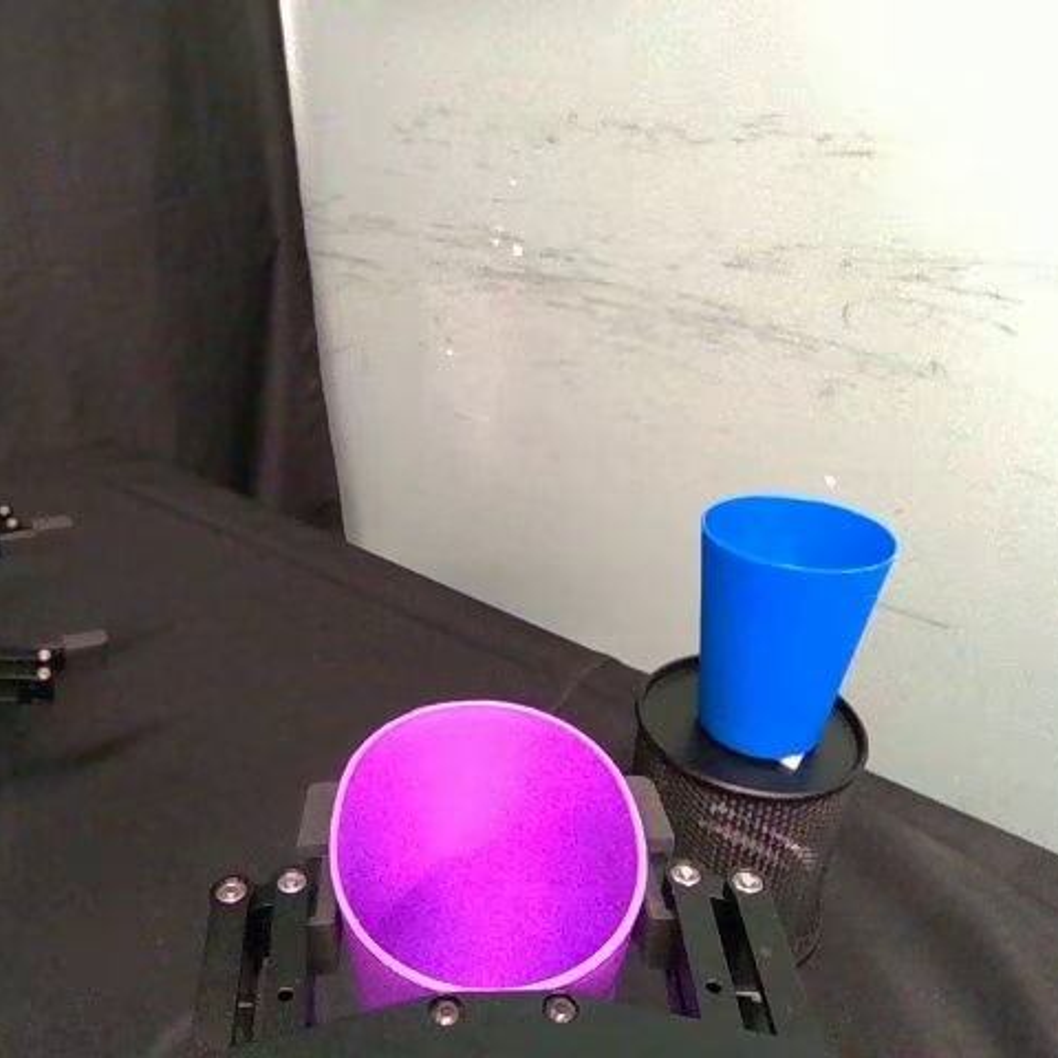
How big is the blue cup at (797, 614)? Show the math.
Physical size ~ 9.4 cm
Opposite edges: (795, 755), (799, 499)
Apparent size = sqrt((799 - 795)**2 + (755 - 499)**2) = 256 px
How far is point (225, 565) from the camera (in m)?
0.646
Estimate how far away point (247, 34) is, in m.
0.862
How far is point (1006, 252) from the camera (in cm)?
54.8
